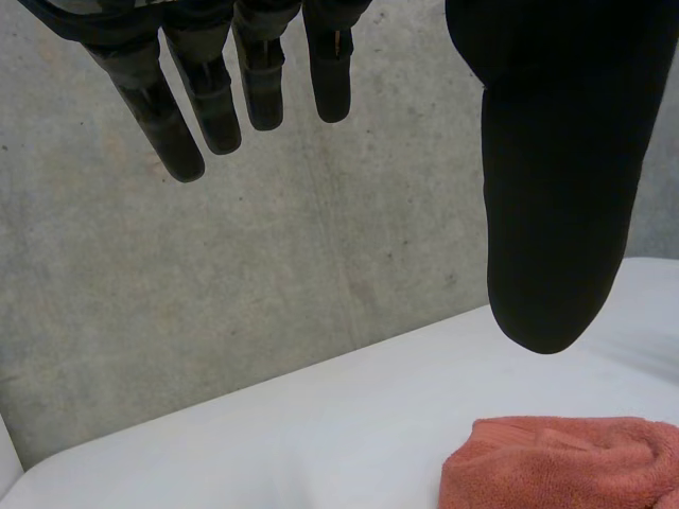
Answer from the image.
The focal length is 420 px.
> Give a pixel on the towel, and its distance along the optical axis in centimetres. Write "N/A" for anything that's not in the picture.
(x=562, y=461), 26.2cm
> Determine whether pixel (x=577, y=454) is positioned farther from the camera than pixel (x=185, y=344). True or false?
false
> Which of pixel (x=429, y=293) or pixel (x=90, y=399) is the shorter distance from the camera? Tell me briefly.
pixel (x=90, y=399)
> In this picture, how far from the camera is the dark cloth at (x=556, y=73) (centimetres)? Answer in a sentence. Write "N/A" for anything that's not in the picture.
N/A
